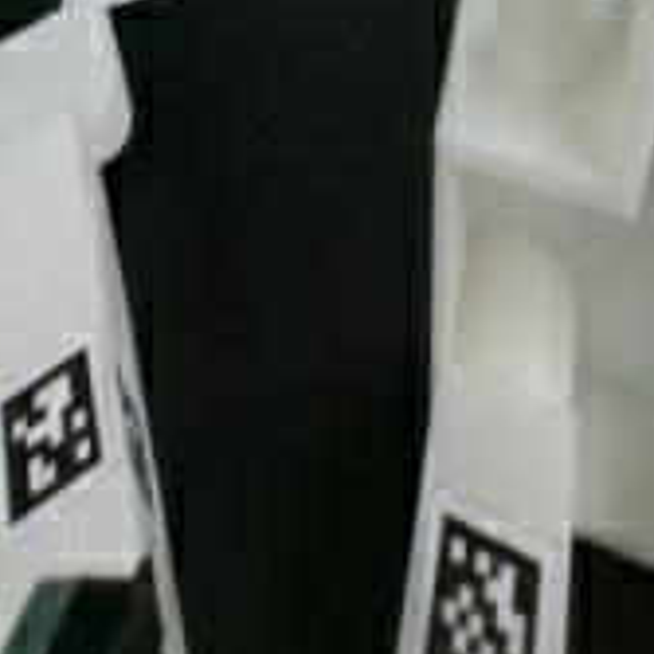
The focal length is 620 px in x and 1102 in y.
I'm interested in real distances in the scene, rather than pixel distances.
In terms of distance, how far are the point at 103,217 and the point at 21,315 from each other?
0.035 metres

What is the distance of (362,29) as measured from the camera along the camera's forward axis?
0.752 ft

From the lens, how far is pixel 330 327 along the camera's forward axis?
184mm

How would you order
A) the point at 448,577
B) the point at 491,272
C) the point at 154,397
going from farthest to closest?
1. the point at 154,397
2. the point at 491,272
3. the point at 448,577

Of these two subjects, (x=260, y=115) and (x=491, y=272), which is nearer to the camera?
(x=491, y=272)

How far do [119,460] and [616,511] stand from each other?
122mm

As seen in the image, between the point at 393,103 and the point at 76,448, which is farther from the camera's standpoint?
the point at 393,103

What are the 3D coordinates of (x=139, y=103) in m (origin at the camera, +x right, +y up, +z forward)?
(-0.067, 0.045, 0.226)

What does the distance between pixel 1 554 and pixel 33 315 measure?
36mm

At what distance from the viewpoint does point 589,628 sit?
0.477ft

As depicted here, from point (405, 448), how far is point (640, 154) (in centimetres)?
8.4

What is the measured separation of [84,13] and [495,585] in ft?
0.560

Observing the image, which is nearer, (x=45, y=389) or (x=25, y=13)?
(x=45, y=389)

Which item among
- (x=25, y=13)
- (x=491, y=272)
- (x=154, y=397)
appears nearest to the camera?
(x=491, y=272)

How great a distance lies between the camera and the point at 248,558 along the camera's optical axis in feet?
0.533

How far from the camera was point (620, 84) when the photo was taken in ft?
0.352

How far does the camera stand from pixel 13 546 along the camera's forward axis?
0.140 meters

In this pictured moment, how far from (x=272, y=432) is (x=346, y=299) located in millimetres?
33

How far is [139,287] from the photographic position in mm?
197

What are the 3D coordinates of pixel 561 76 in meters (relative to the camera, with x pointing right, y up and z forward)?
(0.043, 0.026, 0.109)

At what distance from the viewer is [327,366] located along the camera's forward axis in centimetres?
18.0

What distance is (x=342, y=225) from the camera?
0.647 feet

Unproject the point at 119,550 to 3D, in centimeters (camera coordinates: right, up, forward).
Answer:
(-4.4, -2.6, 13.6)
